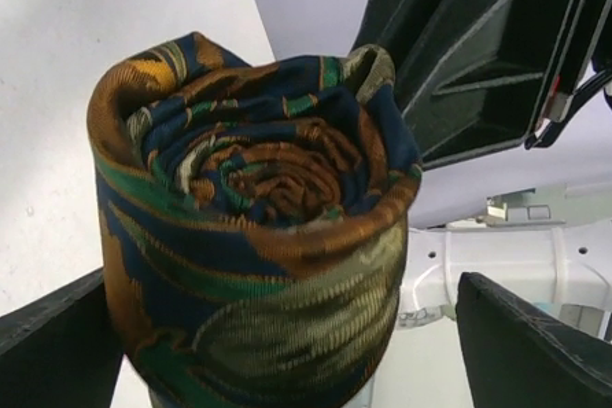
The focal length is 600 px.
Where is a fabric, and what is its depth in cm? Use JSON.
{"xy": [257, 158], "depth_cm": 12.2}
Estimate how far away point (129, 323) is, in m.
0.106
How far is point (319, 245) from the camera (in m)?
0.090
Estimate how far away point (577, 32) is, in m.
0.193
